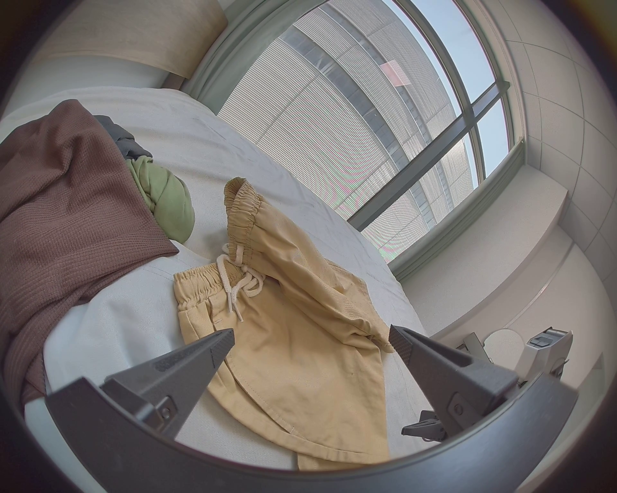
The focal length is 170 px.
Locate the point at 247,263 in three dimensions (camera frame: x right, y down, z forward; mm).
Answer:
(-74, 20, 196)

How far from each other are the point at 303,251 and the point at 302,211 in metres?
0.368

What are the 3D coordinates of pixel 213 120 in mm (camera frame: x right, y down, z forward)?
(-439, -587, 589)

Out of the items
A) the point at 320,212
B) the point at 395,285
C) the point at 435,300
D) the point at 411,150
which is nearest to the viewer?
the point at 320,212

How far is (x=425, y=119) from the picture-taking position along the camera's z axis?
3.267 ft

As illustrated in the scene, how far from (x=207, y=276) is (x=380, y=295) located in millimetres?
621

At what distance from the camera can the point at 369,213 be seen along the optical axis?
1384 mm

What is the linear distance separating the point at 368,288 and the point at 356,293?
0.132 meters

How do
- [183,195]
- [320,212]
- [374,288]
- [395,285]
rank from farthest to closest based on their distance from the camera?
[395,285] → [320,212] → [374,288] → [183,195]

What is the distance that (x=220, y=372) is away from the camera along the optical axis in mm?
107

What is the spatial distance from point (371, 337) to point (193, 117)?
85.0 centimetres

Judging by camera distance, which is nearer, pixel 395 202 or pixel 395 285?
pixel 395 285

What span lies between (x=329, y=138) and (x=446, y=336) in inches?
108.79

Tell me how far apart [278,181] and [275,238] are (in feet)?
1.722

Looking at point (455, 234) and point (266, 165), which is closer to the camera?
point (266, 165)

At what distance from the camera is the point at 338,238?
27.48 inches

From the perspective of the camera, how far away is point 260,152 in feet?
2.577

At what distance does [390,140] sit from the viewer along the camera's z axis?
1099 mm

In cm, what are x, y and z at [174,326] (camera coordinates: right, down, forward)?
(-10.0, 5.9, 9.5)

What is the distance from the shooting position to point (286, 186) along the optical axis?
0.660 metres

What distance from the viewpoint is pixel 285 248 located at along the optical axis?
185mm

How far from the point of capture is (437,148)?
3.514ft

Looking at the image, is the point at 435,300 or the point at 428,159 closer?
the point at 428,159
